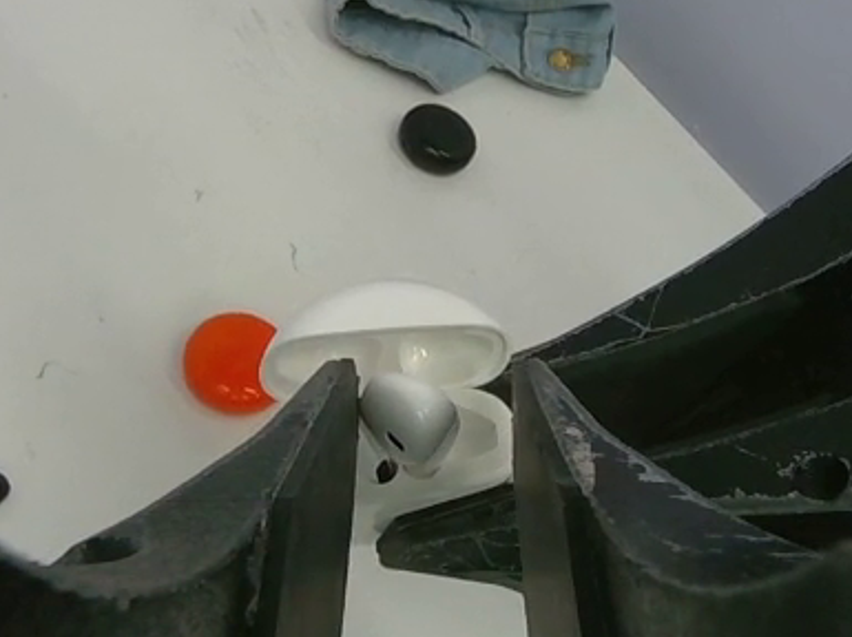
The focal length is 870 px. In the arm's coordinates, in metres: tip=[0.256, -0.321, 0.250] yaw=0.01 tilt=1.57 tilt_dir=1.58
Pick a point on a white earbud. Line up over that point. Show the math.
White earbud: pixel (412, 419)
Where the gripper would land: (414, 403)
Error right in the picture ≈ 0.000 m
Error up in the picture ≈ -0.002 m
Picture right, in the arm's axes = (cos(yaw), sin(yaw)) = (cos(0.01), sin(0.01)) = (1.000, 0.010)
Picture up, in the arm's axes = (-sin(yaw), cos(yaw)) = (-0.010, 1.000)
Move = error right * picture right + error up * picture up = 0.000 * (1.000, 0.010) + (-0.002) * (-0.010, 1.000) = (0.000, -0.002) m
Goal = tip + move = (0.256, -0.321) + (0.000, -0.002) = (0.256, -0.323) m
Distance to move = sqrt(0.000^2 + (-0.002)^2) = 0.002 m
Already lined up (within 0.02 m)? 0.002 < 0.02, so yes
